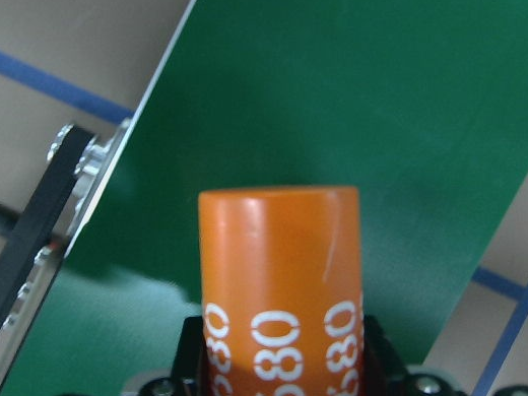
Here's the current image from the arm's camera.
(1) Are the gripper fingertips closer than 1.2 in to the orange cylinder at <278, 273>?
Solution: No.
